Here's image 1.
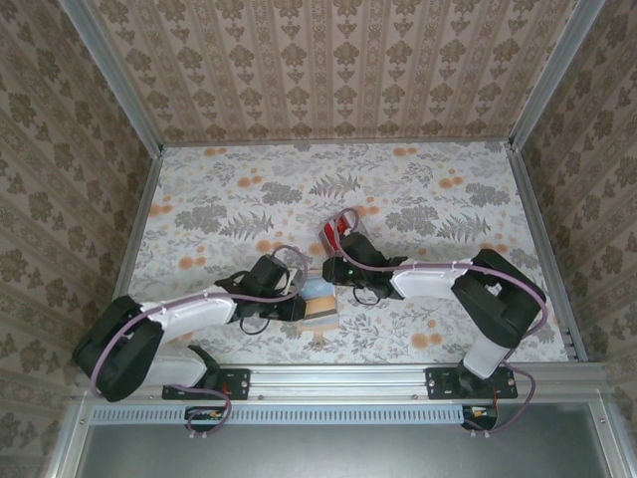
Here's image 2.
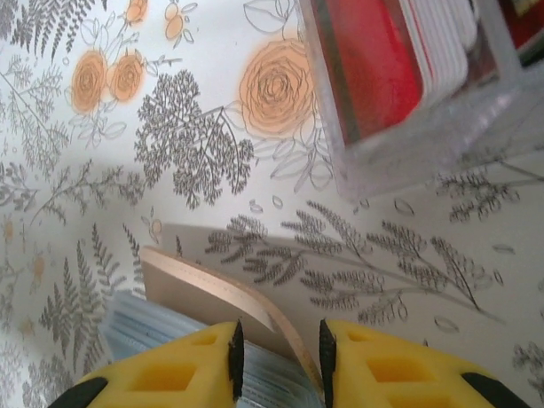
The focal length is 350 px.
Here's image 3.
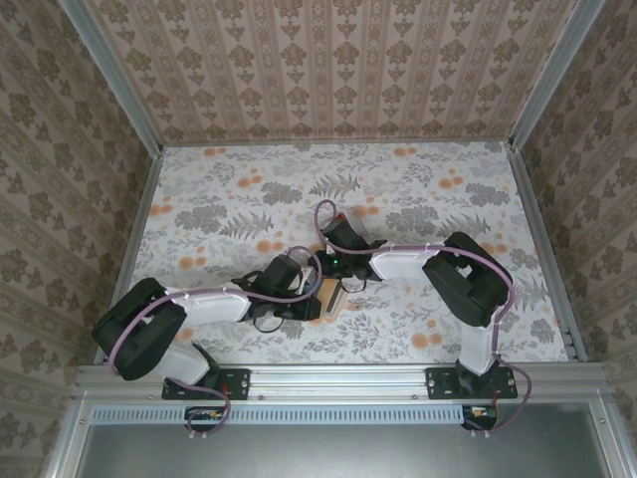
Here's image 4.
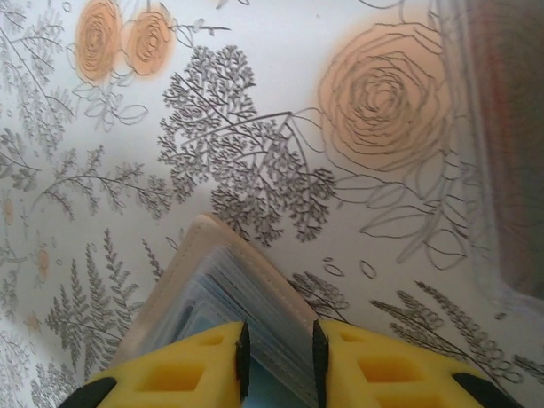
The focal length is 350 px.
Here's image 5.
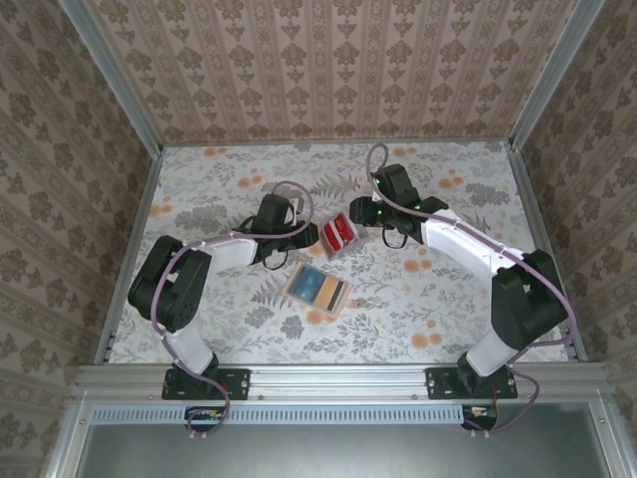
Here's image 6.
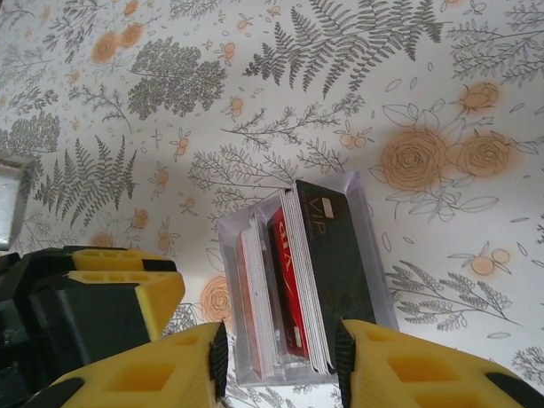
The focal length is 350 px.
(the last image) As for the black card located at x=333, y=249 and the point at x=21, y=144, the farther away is the point at x=21, y=144.
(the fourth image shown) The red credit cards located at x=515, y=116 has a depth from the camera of 0.075 m.
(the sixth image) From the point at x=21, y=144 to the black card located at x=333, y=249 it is 0.443 m.
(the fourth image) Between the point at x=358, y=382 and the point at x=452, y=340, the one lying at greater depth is the point at x=452, y=340.
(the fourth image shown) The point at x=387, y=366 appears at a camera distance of 0.071 m.
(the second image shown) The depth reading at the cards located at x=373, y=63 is 0.070 m.
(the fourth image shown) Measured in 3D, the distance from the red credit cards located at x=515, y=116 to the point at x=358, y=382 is 0.065 m.
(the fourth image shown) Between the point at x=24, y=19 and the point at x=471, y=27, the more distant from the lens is the point at x=24, y=19.
